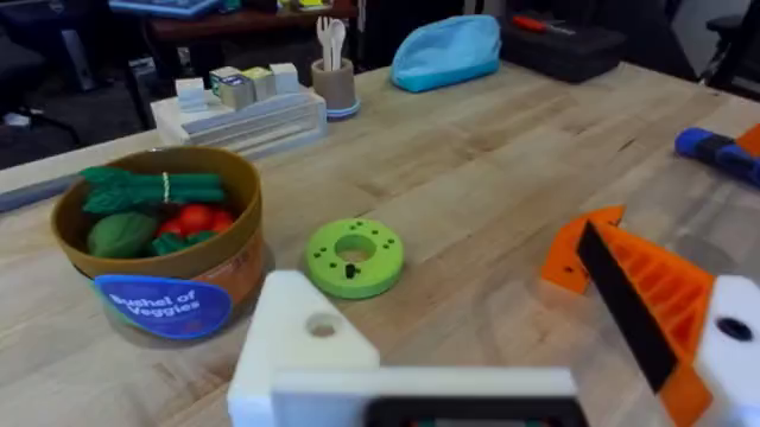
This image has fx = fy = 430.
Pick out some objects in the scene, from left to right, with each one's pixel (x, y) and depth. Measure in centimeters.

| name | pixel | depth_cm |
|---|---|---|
| blue coaster | [165, 307] | 28.9 |
| red toy tomato | [192, 218] | 33.8 |
| red toy tomato | [222, 220] | 35.4 |
| white plastic fork | [323, 24] | 63.5 |
| brown cup | [337, 88] | 59.9 |
| green round disc | [353, 257] | 39.9 |
| light blue pouch | [448, 51] | 71.6 |
| black case | [578, 57] | 73.1 |

